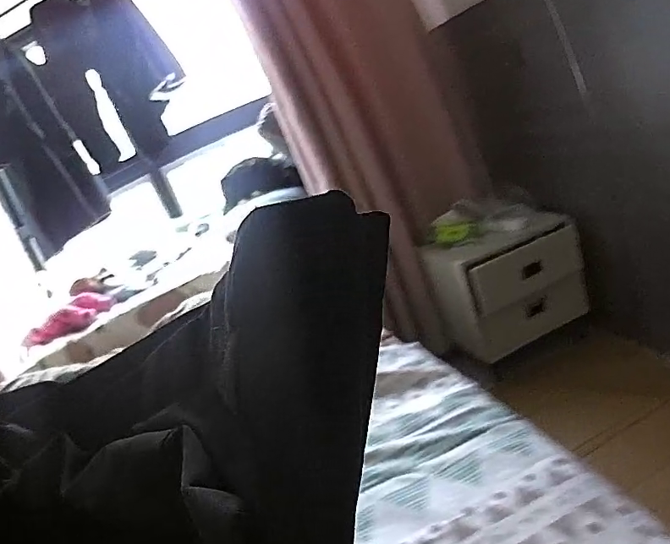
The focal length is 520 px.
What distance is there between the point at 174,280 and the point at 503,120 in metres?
1.32

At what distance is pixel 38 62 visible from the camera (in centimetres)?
201.9

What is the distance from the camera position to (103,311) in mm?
1880

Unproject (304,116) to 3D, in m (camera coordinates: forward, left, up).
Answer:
(1.628, 0.087, 0.507)

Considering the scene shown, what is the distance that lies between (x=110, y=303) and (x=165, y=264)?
0.31m

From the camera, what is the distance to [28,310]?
7.008 feet

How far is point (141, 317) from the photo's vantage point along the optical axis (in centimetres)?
175.9

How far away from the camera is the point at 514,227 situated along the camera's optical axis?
156.6 centimetres

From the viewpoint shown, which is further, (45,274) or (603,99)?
(45,274)

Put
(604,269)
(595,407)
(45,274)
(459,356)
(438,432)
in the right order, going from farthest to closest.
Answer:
(45,274) → (459,356) → (604,269) → (595,407) → (438,432)

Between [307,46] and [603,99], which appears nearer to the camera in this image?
[603,99]

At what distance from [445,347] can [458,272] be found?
1.175 ft

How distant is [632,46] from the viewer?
104.2 cm

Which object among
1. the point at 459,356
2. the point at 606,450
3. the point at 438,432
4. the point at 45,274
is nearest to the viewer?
the point at 438,432

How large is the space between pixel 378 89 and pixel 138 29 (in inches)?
42.01

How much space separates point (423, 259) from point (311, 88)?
661 mm

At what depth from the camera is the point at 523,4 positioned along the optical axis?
4.395 ft

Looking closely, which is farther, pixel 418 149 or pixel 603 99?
pixel 418 149

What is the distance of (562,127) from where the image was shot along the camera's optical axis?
144.4 centimetres

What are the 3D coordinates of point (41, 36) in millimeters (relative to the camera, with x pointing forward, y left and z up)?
(1836, 1186, 1104)

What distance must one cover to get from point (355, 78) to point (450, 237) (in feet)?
2.00

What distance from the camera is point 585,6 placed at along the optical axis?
3.672 feet

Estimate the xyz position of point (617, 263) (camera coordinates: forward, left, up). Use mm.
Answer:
(1428, -851, 73)
